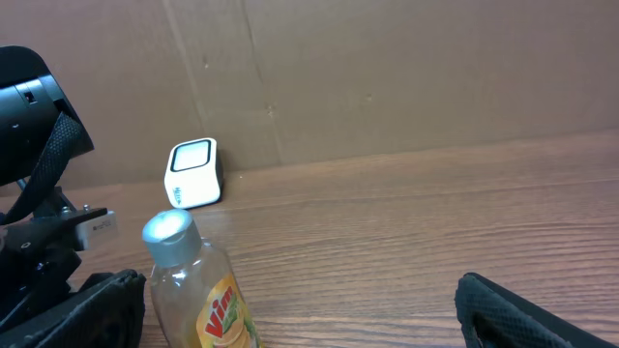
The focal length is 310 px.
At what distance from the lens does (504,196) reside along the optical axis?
424mm

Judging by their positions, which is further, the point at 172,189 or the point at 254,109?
the point at 254,109

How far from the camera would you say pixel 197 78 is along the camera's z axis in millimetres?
603

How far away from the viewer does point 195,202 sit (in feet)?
1.792

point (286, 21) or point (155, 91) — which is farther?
point (155, 91)

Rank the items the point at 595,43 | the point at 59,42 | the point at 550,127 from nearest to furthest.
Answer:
1. the point at 595,43
2. the point at 550,127
3. the point at 59,42

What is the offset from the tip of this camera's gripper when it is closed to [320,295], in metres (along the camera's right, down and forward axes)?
(0.015, 0.095, 0.236)

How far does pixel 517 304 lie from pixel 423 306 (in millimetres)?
252

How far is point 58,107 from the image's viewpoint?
17.8cm

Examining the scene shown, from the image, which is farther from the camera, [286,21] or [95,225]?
[286,21]

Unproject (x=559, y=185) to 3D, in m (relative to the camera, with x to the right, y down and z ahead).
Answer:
(0.345, 0.017, 0.423)

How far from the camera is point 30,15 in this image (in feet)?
1.956

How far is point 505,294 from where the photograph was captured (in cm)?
7.6

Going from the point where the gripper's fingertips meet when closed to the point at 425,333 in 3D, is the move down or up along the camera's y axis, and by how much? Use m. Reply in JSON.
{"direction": "down", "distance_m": 0.106}

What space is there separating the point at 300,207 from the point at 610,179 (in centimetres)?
42.7

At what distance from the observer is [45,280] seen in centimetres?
19.3

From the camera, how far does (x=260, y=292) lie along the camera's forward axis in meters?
0.350

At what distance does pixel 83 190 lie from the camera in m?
0.739

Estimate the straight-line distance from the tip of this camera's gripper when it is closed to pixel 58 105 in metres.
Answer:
0.180

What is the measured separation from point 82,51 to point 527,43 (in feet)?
2.638

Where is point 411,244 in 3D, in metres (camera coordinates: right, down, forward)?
(0.126, 0.086, 0.375)

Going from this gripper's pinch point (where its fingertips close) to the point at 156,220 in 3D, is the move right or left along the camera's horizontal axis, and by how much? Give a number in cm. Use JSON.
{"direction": "left", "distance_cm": 9.8}

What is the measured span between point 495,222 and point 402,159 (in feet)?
0.747

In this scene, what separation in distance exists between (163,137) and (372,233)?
0.501m

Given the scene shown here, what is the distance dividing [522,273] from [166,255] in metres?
0.325

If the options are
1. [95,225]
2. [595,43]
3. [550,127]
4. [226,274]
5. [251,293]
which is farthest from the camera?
[550,127]

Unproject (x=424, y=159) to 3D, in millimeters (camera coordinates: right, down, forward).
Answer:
(213, -25, 569)
